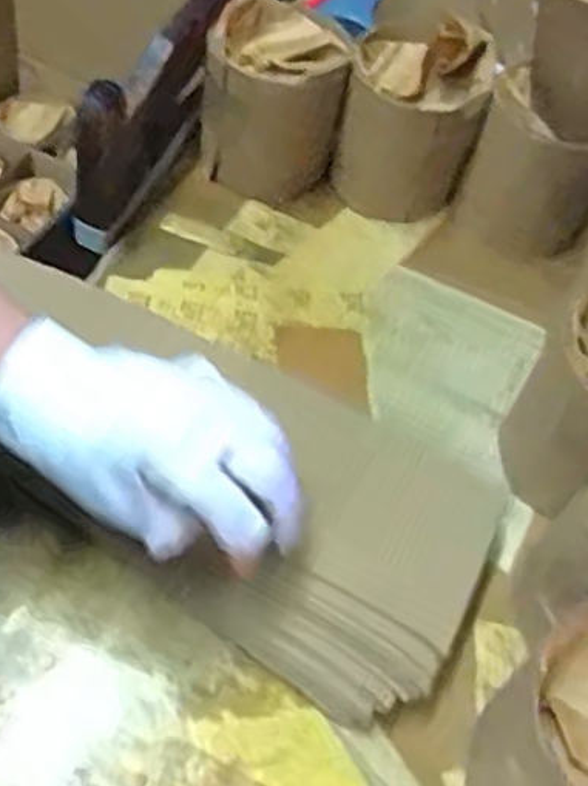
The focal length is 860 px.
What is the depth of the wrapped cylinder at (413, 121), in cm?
69.1
